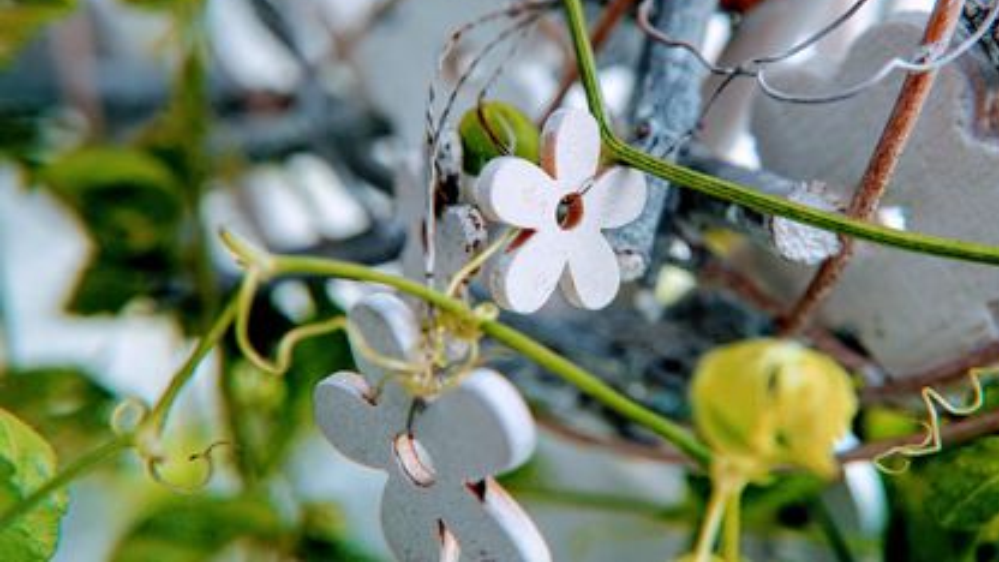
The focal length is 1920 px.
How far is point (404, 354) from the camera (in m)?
0.28
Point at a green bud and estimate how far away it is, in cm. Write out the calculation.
Position in the image: (772, 407)
Edge pixels: (692, 385), (848, 426)
Apparent size = √((848 - 692)² + (426 - 385)²) = 161 px
True size ≈ 2.0 cm
Distance = focal length × true size / apparent size = 1920 × 2.0 / 161 = 23.9 cm
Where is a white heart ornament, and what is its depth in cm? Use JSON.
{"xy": [928, 202], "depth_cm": 31.9}
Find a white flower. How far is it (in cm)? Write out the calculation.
Position in the image: (558, 217)
Edge pixels: (541, 306), (577, 111)
Apparent size = √((577 - 541)² + (306 - 111)²) = 198 px
True size ≈ 3.0 cm
Distance = focal length × true size / apparent size = 1920 × 3.0 / 198 = 29.1 cm
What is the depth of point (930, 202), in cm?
31.9
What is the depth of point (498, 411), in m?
0.27
